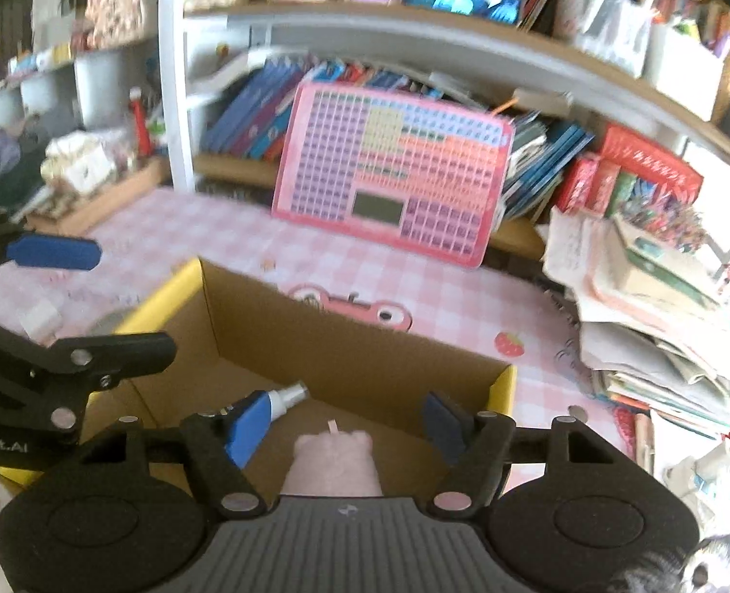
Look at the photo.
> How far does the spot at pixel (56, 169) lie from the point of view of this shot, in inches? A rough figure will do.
The spot at pixel (56, 169) sits 17 in from the camera.
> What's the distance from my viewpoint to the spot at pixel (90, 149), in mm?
Measured from the camera, the spot at pixel (90, 149) is 456 mm away.
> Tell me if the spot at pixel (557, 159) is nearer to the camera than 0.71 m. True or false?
true
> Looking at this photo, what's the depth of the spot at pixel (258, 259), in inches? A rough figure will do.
From where the picture was taken, the spot at pixel (258, 259) is about 18 in away.
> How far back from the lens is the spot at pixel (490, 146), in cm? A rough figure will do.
From where the picture was taken, the spot at pixel (490, 146) is about 44 cm away.
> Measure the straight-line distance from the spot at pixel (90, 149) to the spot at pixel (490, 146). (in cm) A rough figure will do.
Measured point to point, the spot at pixel (90, 149) and the spot at pixel (490, 146) are 64 cm apart.
